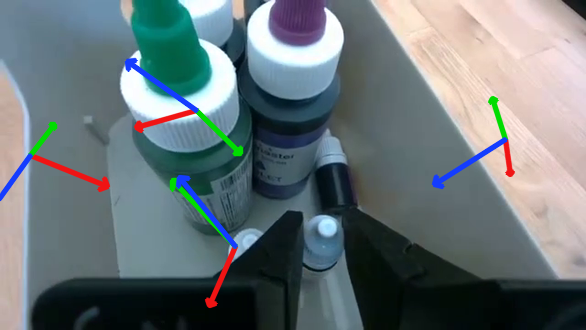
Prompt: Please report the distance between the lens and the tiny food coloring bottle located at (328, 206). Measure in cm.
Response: 15.2

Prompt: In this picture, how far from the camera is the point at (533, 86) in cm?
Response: 23.3

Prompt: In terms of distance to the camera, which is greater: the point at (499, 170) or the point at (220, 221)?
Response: point at (499, 170)

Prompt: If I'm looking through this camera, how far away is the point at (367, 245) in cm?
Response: 7.9

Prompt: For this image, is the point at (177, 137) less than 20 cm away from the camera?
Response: yes

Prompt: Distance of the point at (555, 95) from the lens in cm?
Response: 23.1

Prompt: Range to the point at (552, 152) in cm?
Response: 20.5

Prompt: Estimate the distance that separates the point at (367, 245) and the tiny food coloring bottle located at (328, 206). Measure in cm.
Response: 7.3

